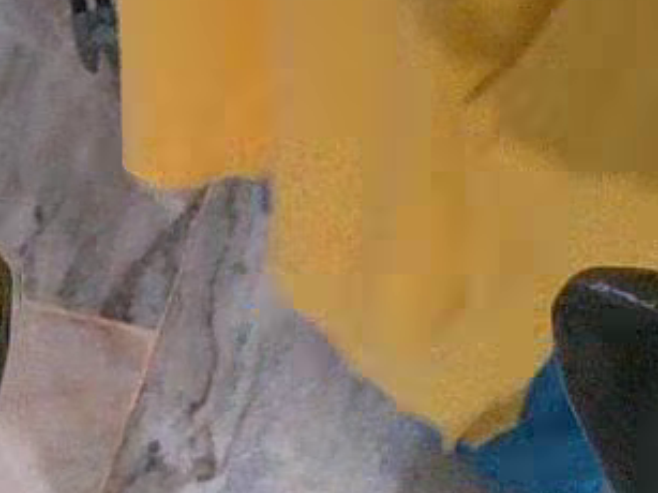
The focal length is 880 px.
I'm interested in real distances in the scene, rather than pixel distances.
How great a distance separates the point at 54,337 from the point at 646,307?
73.0 centimetres

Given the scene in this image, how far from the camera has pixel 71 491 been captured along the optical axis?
702 mm

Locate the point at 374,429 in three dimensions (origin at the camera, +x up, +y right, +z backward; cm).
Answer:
(-15.4, 3.7, -74.2)

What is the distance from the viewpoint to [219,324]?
0.78 meters

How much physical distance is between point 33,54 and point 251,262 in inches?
13.40

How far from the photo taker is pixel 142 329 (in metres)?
0.77

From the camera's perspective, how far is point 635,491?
8.9 centimetres

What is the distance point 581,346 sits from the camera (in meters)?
0.10

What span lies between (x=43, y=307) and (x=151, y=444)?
0.16m

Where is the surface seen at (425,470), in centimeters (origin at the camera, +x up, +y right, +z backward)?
(-18.4, 7.8, -72.9)

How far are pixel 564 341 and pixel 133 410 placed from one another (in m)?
0.68

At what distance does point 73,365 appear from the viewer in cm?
75.1

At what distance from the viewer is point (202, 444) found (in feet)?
2.39

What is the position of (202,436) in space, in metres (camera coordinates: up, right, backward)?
(-0.160, -0.107, -0.731)

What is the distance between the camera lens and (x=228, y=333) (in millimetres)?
775

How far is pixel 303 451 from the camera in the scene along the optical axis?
2.397 feet
